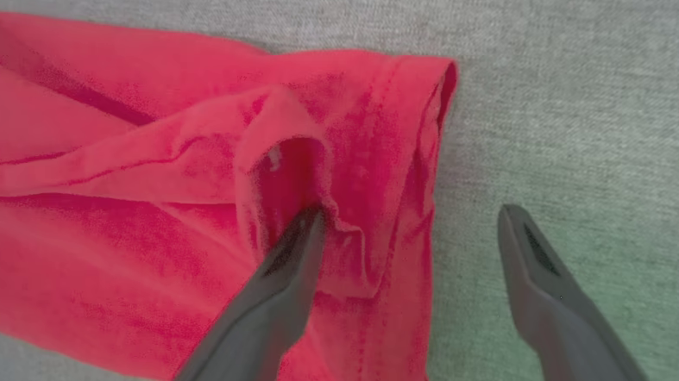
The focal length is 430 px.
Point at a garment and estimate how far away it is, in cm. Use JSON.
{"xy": [92, 160], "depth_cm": 13.3}
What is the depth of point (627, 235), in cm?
11.5
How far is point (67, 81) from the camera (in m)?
0.15
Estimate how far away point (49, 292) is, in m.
0.15
